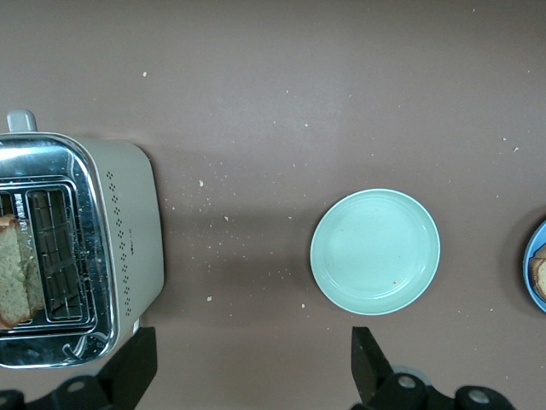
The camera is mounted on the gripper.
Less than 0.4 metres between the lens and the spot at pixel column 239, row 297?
no
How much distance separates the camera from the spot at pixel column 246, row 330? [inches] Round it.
roughly 21 inches
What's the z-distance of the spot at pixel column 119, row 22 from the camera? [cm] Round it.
roughly 47 centimetres
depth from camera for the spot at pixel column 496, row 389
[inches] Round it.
roughly 22 inches
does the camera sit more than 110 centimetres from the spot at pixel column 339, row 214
no
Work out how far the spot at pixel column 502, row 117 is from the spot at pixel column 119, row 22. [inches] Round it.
roughly 23 inches
